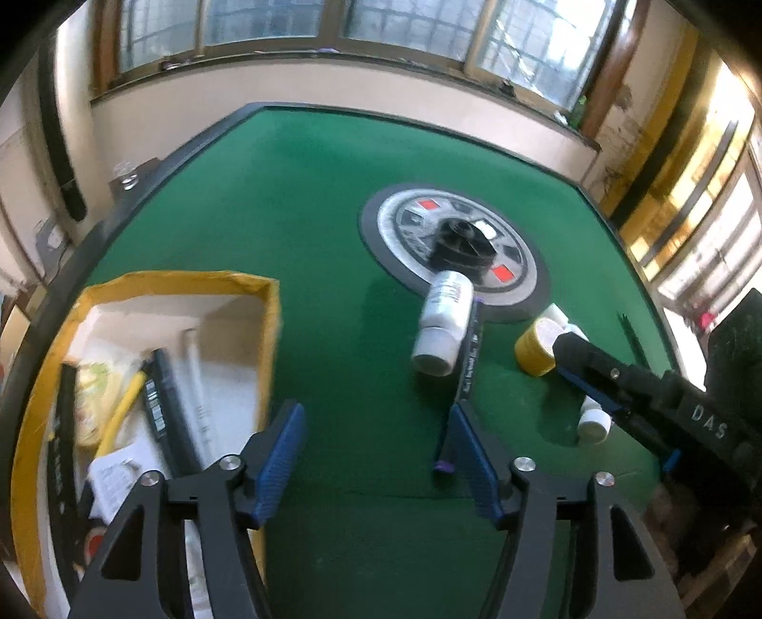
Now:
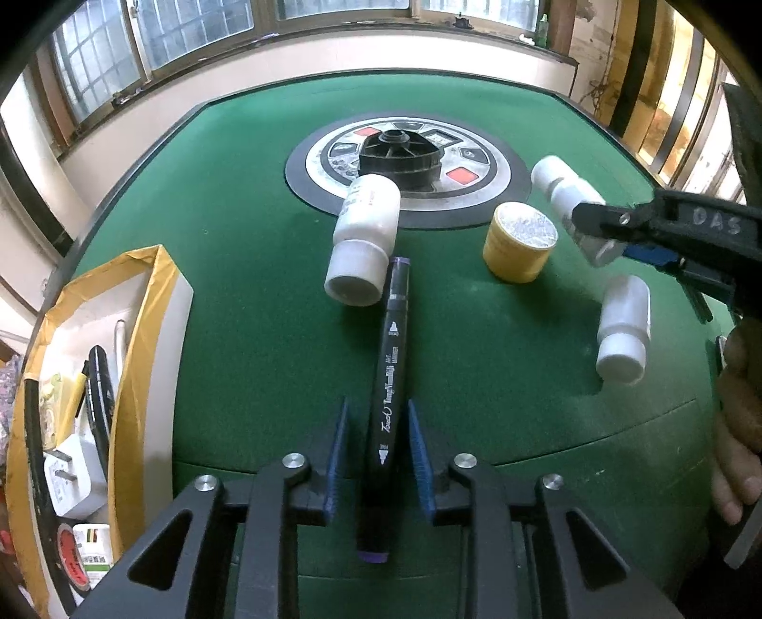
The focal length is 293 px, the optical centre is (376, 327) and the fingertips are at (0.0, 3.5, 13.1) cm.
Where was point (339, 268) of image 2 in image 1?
[426, 347]
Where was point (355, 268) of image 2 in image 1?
[440, 350]
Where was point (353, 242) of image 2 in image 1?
[440, 328]
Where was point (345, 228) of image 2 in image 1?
[433, 315]
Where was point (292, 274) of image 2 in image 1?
[370, 332]
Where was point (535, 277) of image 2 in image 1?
[546, 373]
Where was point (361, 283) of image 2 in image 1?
[441, 361]
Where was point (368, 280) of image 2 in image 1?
[447, 360]
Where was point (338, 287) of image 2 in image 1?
[423, 362]
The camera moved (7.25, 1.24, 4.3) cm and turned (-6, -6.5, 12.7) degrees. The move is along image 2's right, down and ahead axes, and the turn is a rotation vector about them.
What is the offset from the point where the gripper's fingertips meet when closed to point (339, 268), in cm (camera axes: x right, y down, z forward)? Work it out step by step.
In image 1: (426, 347)
Lens distortion: small
With the camera's turn undone = (426, 347) rotated by (6, 6.5, -12.7) degrees = (461, 301)
Parallax in x = 461 − 339 = 122 px
Pixels from centre = 461 − 376 = 85 px
Depth = (focal length × move right − pixels from centre × move ahead) / parallax = (293 × 7.25 − 85 × 4.3) / 122 = (2124.25 − 365.5) / 122 = 1758.75 / 122 = 14.4 cm
Right of the camera = (x − centre x) × depth / focal length = (339 − 376) × 14.4 / 293 = -1.8 cm
Down from the camera = (y − centre y) × depth / focal length = (268 − 327) × 14.4 / 293 = -2.9 cm
Offset = (right, down, depth) − fingertips = (-1.8, -2.9, 14.4) − (0.0, 3.5, 13.1) = (-1.8, -6.4, 1.3) cm
Would the fingertips close on that exact spot? no
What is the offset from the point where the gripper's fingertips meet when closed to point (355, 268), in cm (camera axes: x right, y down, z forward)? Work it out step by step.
In image 1: (440, 350)
Lens distortion: small
With the camera's turn undone = (440, 350) rotated by (6, 6.5, -12.7) degrees = (476, 301)
Parallax in x = 476 − 355 = 121 px
Pixels from centre = 476 − 376 = 100 px
Depth = (focal length × move right − pixels from centre × move ahead) / parallax = (293 × 7.25 − 100 × 4.3) / 121 = (2124.25 − 430) / 121 = 1694.25 / 121 = 14.0 cm
Right of the camera = (x − centre x) × depth / focal length = (355 − 376) × 14.0 / 293 = -1.0 cm
Down from the camera = (y − centre y) × depth / focal length = (268 − 327) × 14.0 / 293 = -2.8 cm
Offset = (right, down, depth) − fingertips = (-1.0, -2.8, 14.0) − (0.0, 3.5, 13.1) = (-1.0, -6.3, 0.9) cm
Would the fingertips close on that exact spot? no
